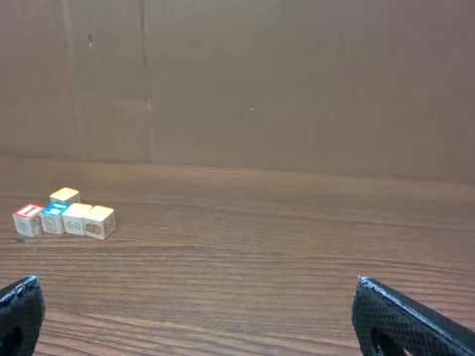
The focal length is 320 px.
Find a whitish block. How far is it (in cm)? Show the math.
Location: (28, 223)
Endpoints: (27, 234), (28, 205)
Apparent size = sqrt((28 - 27)^2 + (234 - 205)^2) = 29 px
Actual size ≈ 3.9 cm
Distance = focal length * actual size / apparent size = 320 * 3.9 / 29 = 43.0 cm
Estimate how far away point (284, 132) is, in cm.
58.9
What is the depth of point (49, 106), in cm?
62.6
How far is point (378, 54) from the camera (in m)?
0.516
